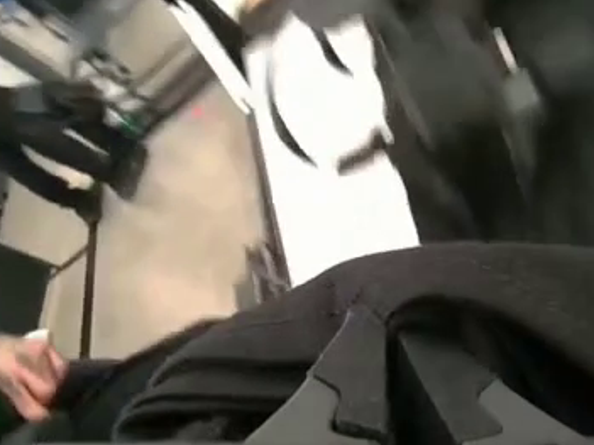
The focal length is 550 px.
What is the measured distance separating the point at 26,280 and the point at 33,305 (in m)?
0.14

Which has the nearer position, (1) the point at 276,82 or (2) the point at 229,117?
(1) the point at 276,82

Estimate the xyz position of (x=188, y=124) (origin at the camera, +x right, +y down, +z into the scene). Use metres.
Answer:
(-0.518, -0.473, 2.694)

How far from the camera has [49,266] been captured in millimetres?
2856

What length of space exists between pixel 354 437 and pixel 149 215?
2542 mm

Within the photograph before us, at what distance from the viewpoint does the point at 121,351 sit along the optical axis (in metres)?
2.14

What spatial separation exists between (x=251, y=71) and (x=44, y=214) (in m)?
2.95

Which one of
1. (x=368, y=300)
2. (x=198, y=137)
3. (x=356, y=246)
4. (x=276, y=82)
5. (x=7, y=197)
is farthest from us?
(x=7, y=197)

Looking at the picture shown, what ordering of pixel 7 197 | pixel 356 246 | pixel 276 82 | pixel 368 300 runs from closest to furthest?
pixel 368 300
pixel 356 246
pixel 276 82
pixel 7 197

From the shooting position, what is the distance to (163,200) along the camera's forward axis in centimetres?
249.8

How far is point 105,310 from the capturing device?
236.7cm

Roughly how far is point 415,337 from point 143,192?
269.4cm

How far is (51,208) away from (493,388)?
3540mm

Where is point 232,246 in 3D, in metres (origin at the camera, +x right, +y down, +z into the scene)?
(-0.229, 0.087, 1.995)

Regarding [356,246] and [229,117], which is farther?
[229,117]

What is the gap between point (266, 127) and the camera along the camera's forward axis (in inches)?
26.30

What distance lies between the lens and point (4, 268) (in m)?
2.67

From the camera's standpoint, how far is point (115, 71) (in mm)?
3503

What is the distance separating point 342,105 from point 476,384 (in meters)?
0.54

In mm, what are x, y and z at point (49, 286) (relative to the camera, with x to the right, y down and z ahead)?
(-1235, 325, 2801)

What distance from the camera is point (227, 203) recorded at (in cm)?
214.5

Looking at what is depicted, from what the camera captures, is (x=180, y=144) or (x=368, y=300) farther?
(x=180, y=144)

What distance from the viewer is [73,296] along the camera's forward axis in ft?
8.56
